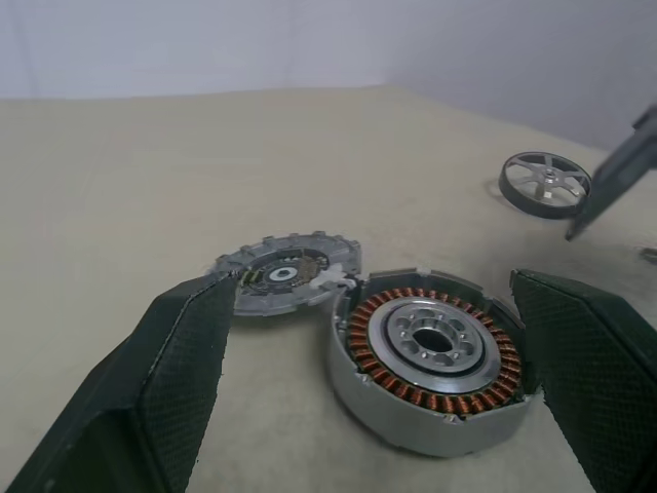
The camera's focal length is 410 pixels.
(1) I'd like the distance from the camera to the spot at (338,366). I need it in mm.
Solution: Looks like 166 mm.
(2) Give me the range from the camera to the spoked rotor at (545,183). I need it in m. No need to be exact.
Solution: I'd estimate 0.36 m.
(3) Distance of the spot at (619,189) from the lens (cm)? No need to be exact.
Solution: 20 cm.
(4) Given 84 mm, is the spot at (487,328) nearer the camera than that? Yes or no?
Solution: no
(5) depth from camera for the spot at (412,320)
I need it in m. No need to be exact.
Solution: The spot at (412,320) sits about 0.18 m away.
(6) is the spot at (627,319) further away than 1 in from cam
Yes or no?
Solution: yes
